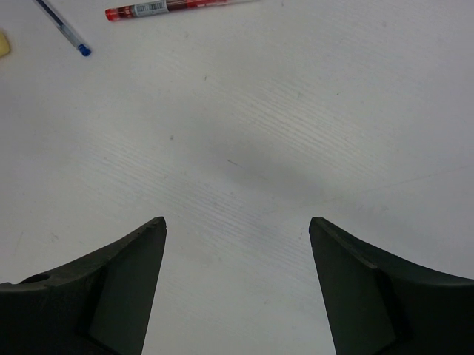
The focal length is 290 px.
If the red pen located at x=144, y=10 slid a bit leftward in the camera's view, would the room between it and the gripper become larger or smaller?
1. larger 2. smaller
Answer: 1
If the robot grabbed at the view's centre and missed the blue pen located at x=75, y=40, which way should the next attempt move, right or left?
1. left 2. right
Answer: 1
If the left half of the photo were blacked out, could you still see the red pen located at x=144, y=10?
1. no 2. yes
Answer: 1
